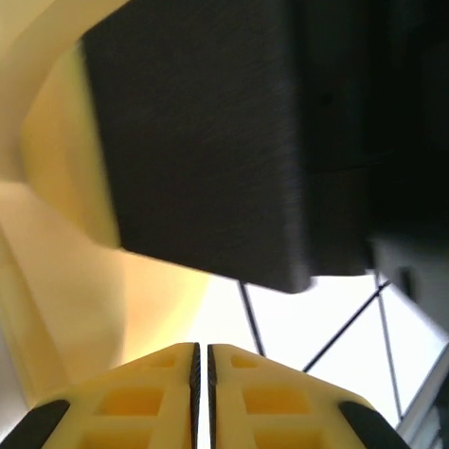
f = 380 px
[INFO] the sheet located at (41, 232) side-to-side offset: left 4.4 cm
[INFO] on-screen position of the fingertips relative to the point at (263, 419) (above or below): above
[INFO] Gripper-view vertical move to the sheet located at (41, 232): up
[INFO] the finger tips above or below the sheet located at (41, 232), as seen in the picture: below
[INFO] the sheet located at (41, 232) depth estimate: 10.0 cm
